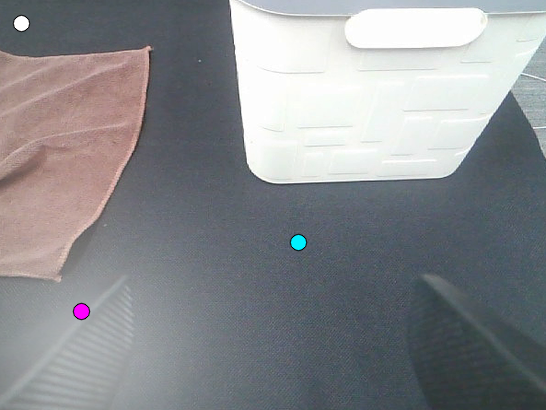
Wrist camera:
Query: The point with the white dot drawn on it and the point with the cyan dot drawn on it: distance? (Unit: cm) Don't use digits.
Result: forty-six centimetres
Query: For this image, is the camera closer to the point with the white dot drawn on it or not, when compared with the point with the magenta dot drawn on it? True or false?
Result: false
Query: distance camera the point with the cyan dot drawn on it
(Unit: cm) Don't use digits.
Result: forty-one centimetres
